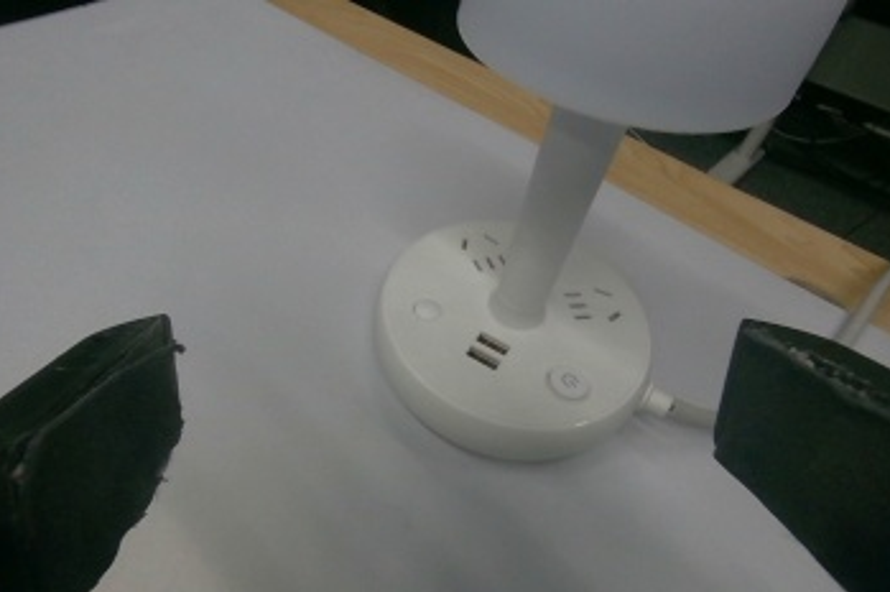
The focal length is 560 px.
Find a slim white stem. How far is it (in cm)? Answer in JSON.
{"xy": [580, 146], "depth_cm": 16.6}
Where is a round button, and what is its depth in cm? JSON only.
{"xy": [567, 384], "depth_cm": 21.1}
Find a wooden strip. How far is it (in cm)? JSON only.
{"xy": [802, 251], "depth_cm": 35.5}
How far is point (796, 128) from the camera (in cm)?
168.6
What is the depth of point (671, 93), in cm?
12.1
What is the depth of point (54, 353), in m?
0.238
